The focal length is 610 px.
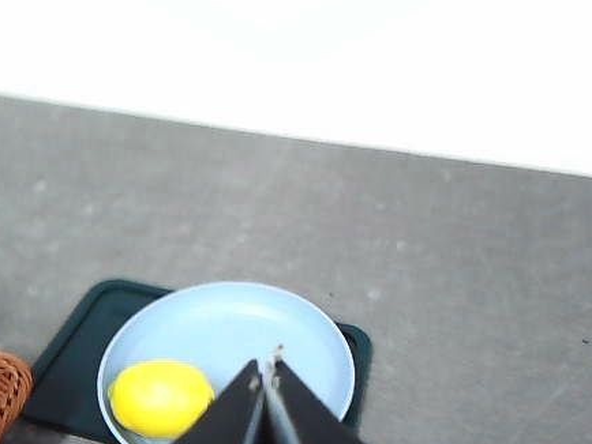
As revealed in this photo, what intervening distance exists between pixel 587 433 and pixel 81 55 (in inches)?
29.58

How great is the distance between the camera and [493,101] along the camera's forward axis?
760 mm

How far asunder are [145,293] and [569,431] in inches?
14.98

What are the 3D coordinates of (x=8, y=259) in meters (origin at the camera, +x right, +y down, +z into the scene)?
(-0.295, 0.039, 0.620)

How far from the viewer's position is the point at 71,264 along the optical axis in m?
0.62

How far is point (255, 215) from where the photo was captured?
0.69 metres

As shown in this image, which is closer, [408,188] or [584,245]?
[584,245]

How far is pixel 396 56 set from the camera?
0.76 m

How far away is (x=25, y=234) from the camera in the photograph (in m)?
0.65

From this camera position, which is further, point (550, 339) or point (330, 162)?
point (330, 162)

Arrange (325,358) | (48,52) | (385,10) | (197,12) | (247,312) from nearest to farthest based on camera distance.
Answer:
(325,358)
(247,312)
(385,10)
(197,12)
(48,52)

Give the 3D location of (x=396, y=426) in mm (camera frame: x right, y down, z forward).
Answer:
(79, 161, 479)

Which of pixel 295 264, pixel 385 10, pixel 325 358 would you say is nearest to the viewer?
pixel 325 358

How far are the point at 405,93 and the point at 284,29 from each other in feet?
0.55

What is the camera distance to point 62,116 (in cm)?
86.9

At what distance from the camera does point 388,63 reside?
76.3 cm

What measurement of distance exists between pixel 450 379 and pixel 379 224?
218mm

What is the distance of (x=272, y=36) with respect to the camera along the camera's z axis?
77.6 centimetres

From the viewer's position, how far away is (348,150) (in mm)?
820

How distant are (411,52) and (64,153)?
1.477 ft

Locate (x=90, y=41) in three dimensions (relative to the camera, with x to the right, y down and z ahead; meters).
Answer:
(-0.277, -0.244, 0.836)

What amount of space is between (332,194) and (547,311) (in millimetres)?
269

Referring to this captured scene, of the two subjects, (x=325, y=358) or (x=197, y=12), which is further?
(x=197, y=12)
